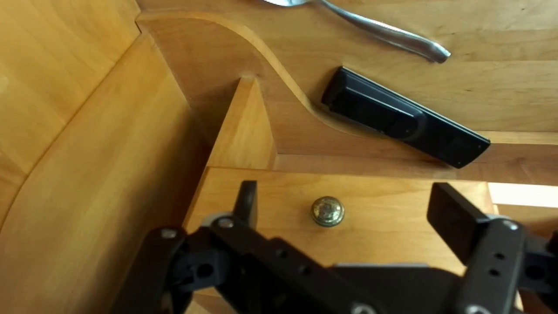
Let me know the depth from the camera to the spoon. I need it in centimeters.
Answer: 30.6
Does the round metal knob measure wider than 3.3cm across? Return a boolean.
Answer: False
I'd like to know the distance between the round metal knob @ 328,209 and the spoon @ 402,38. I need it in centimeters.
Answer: 19.7
